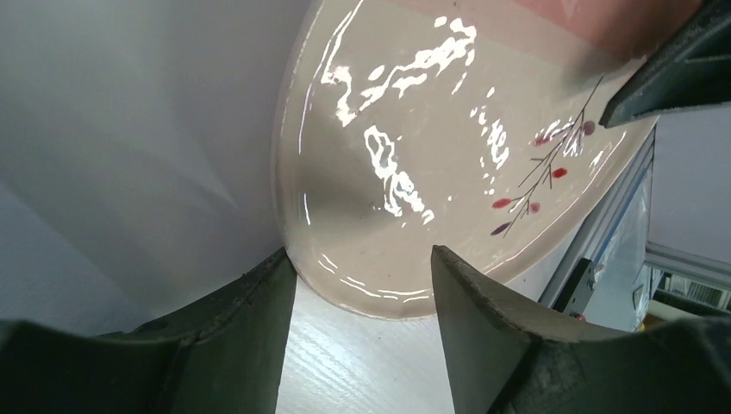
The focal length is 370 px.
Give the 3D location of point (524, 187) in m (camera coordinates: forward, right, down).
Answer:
(0.236, 0.101, -0.013)

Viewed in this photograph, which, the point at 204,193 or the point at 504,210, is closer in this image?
the point at 204,193

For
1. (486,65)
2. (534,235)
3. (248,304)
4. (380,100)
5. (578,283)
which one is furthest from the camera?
(578,283)

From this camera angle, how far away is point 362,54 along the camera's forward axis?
134mm

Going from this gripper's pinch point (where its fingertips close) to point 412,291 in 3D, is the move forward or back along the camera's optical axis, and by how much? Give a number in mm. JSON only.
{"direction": "forward", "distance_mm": 52}

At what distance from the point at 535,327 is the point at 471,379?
31mm

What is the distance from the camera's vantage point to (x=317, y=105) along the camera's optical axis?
0.431 ft

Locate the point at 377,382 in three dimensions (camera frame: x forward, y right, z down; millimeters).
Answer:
(216, 6, 102)

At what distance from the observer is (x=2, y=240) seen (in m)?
0.092

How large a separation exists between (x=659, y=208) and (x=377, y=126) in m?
0.624

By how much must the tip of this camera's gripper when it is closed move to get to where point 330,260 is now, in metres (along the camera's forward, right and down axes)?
(0.011, -0.014, 0.005)

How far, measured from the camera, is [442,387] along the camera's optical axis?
273 mm

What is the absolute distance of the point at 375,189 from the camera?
0.524 ft

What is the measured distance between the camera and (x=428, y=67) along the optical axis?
153mm

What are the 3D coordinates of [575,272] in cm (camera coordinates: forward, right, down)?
(39.9, 22.6, 7.0)

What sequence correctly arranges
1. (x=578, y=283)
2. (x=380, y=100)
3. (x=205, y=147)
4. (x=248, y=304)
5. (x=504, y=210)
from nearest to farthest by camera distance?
(x=248, y=304)
(x=205, y=147)
(x=380, y=100)
(x=504, y=210)
(x=578, y=283)

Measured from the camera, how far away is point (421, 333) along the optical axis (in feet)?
0.762

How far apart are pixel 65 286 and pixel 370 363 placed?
14.9cm

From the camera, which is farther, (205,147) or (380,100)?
(380,100)

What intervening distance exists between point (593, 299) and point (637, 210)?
0.488ft

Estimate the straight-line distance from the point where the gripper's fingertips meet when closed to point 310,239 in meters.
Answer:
0.022

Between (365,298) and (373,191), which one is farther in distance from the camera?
(365,298)

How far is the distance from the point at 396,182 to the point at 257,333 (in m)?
0.093

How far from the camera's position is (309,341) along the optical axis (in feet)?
0.560

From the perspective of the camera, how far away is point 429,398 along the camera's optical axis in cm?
26.3

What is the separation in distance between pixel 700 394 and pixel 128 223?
127 mm

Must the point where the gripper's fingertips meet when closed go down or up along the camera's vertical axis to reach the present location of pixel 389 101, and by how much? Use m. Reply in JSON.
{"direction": "up", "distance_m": 0.060}
